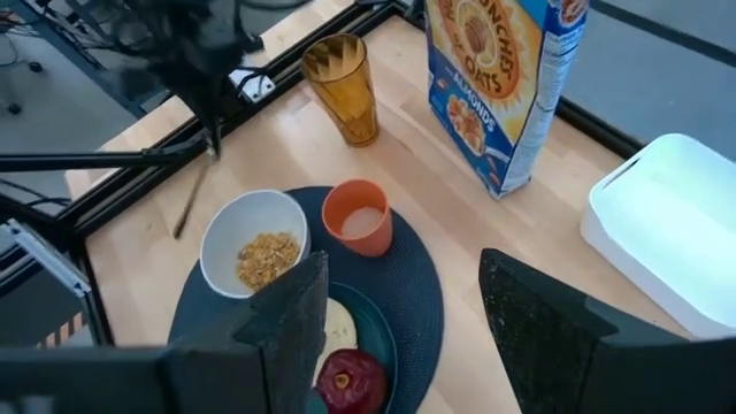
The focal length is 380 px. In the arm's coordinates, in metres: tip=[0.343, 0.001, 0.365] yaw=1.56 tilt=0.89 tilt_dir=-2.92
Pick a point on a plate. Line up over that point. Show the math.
Plate: at (376, 343)
Spot straight below the gripper: (468, 373)
Offset right in the picture ≈ -0.103 m
Offset up in the picture ≈ 0.035 m
Picture right, in the arm's axes = (cos(yaw), sin(yaw)) = (cos(1.56), sin(1.56)) = (0.011, 1.000)
Picture up, in the arm's axes = (-sin(yaw), cos(yaw)) = (-1.000, 0.011)
Move = offset right × picture right + offset up × picture up = -0.103 × (0.011, 1.000) + 0.035 × (-1.000, 0.011) = (-0.036, -0.103) m
Target = tip + move = (0.343, 0.001) + (-0.036, -0.103) = (0.307, -0.102) m
Length of the move = √((-0.036)² + (-0.103)²) = 0.109 m
Lined up before the move (within 0.02 m)? 0.109 ≥ 0.02, so no
